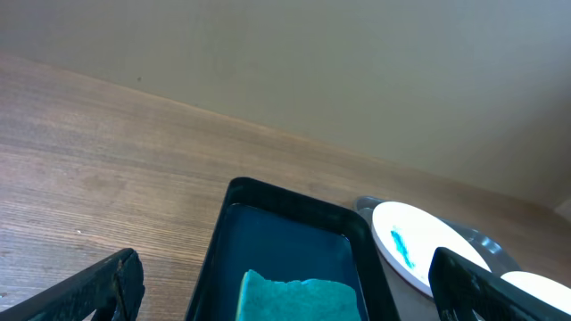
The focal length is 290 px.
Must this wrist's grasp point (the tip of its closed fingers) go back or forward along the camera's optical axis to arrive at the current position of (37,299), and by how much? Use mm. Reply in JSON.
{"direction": "back", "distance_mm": 32}

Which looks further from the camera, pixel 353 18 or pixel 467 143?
pixel 467 143

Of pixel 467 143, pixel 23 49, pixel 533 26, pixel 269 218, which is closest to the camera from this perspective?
pixel 269 218

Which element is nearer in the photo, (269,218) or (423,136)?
(269,218)

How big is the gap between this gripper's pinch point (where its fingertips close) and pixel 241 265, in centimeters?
22.2

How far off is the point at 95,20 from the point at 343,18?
17.21 inches

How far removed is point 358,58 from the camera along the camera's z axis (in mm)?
576

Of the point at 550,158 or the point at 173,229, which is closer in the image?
the point at 173,229

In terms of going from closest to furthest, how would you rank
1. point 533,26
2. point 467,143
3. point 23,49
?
point 23,49 < point 533,26 < point 467,143

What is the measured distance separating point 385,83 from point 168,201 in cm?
48.8

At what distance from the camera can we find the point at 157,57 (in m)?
0.533

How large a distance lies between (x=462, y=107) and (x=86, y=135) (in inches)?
28.80

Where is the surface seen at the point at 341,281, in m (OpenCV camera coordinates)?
(0.062, 0.136, 0.328)

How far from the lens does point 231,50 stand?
0.542 meters

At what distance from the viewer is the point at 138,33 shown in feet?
1.669

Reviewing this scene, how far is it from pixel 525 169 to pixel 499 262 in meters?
0.439

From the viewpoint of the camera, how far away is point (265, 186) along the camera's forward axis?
0.379m

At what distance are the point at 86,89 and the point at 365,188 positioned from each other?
52.3 cm

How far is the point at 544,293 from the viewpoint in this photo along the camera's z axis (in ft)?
1.371

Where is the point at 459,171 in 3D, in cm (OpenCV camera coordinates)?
(45.9, 2.7, 76.2)

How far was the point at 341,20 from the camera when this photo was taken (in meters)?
0.534

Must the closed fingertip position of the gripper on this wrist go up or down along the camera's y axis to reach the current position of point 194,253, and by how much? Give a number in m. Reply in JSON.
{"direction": "down", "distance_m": 0.060}

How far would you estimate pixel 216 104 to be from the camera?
1.949ft

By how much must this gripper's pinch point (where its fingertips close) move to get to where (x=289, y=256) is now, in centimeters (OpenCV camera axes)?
(0.4, 7.5, 23.7)

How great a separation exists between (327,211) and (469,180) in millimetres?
587

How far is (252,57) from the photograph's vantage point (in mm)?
553

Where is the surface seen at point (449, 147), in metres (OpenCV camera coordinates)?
(0.404, -0.034, 0.716)
